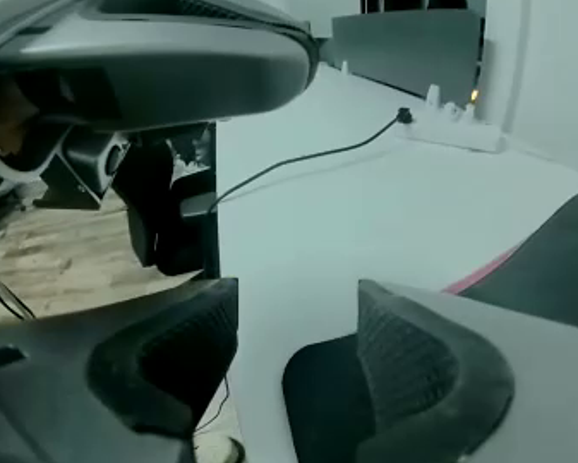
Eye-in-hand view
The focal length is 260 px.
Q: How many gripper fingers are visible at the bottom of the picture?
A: Two gripper fingers.
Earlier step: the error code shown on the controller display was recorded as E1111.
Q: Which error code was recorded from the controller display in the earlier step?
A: E1111
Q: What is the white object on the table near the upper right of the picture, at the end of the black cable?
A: It is a power strip.
Q: Could you estimate how far the socket strip at (458, 122) is from the camera? (Unit: cm)
A: Roughly 43.3 cm from the viewpoint.
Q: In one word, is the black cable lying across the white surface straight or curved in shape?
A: Curved
